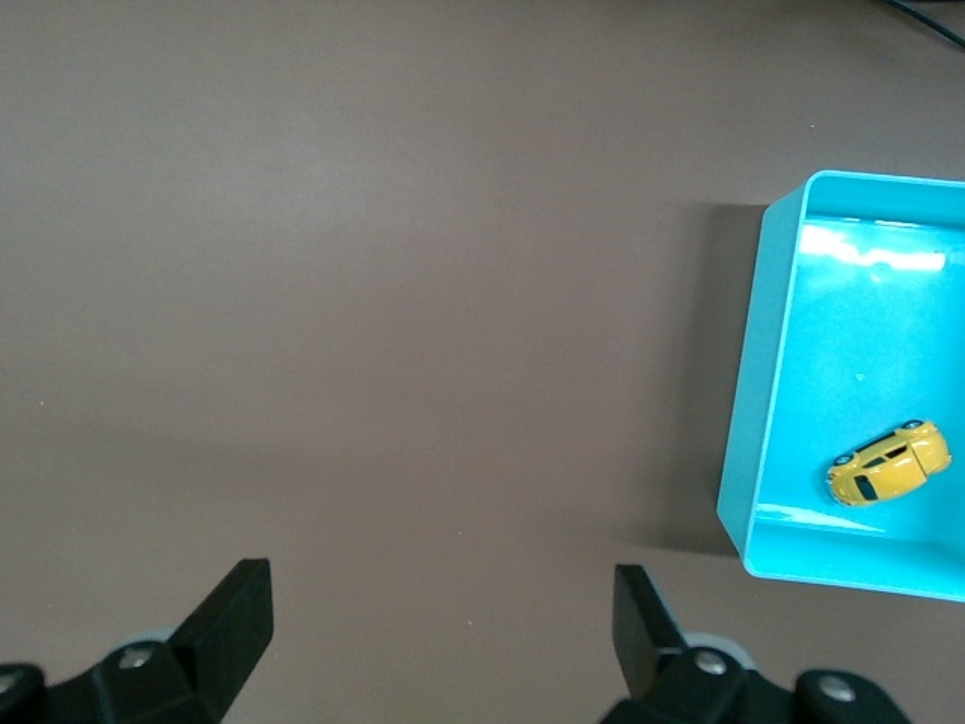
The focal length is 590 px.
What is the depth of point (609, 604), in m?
0.587
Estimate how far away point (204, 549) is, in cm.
61.1
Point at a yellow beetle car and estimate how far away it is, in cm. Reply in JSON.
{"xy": [893, 466], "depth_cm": 51.6}
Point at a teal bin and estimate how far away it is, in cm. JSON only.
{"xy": [855, 317], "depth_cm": 53.5}
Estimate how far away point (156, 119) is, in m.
0.561
